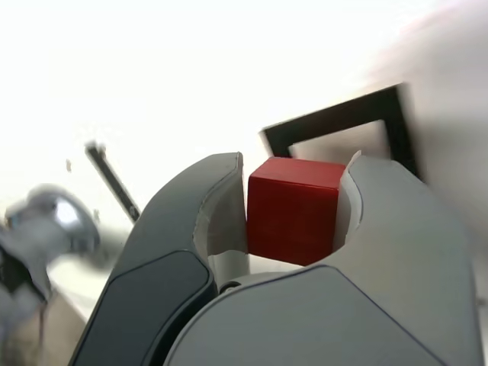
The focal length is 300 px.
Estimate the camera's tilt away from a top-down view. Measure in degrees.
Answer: 37°
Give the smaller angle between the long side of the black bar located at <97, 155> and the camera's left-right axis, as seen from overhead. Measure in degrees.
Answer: 64°
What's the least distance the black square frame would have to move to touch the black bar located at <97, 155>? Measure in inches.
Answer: 7 in
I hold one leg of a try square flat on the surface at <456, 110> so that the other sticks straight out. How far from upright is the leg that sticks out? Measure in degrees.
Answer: 0°
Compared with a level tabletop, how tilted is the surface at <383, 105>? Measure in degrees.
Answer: 0°
